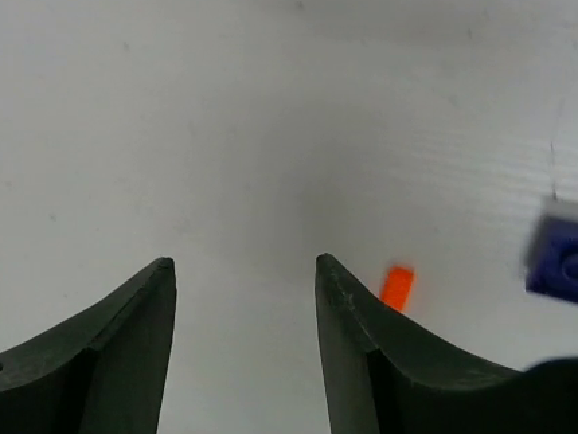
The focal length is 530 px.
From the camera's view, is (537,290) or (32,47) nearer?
(537,290)

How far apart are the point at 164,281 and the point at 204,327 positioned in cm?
19.9

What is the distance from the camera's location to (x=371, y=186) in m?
0.231

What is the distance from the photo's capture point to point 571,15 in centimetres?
17.5

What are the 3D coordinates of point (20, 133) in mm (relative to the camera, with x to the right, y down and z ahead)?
(-151, -47, 290)

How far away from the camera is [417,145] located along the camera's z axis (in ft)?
0.706

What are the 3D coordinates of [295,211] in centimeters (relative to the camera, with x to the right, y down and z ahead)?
(0.3, -0.3, 25.1)

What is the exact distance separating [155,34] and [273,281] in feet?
0.441

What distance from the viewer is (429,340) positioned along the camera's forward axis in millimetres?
89

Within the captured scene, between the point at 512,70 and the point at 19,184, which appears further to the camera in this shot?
the point at 19,184

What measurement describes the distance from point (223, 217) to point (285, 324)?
0.229ft

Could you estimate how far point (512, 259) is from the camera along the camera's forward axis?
8.91 inches

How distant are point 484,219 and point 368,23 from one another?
9.2cm

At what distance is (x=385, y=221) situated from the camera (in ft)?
0.780

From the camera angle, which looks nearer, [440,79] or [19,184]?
[440,79]

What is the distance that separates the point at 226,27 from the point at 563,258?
16.2 cm

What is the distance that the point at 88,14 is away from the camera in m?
0.236

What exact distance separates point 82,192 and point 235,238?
96 mm

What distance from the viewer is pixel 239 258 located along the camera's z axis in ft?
0.915

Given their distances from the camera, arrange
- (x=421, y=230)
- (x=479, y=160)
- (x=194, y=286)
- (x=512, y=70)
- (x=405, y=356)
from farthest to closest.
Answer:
(x=194, y=286) → (x=421, y=230) → (x=479, y=160) → (x=512, y=70) → (x=405, y=356)

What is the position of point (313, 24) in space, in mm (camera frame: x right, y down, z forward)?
(9, -75, 204)

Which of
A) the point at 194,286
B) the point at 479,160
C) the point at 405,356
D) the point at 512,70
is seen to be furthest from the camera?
the point at 194,286

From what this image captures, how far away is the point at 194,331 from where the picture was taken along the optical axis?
32.2 cm
